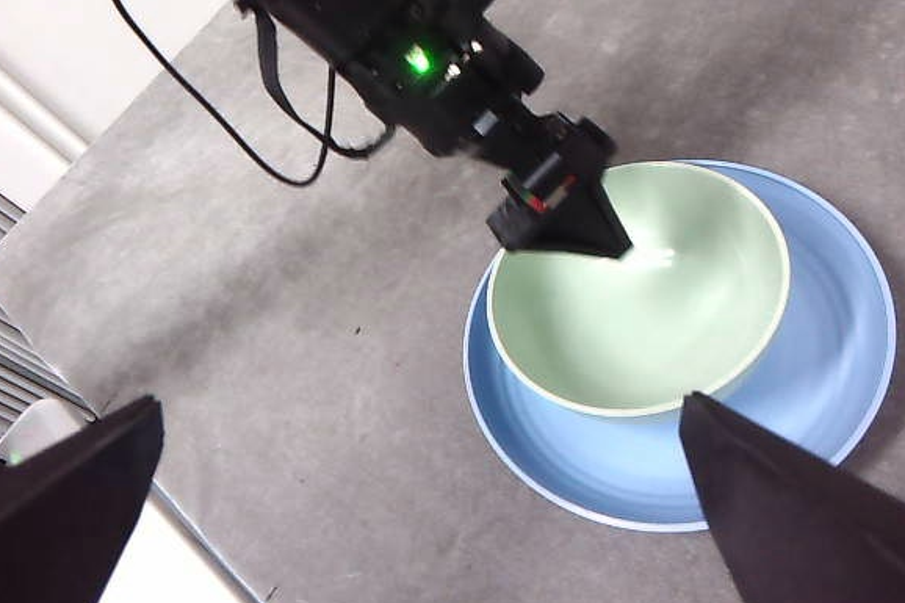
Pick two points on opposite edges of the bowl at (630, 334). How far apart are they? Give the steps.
Actual size ≈ 13.5 cm
Opposite edges: (529, 386), (765, 205)
Size in the image = √((765 − 529)² + (386 − 205)²) = 297 px
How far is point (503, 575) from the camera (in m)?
0.336
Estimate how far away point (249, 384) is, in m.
0.474
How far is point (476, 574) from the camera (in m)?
0.342
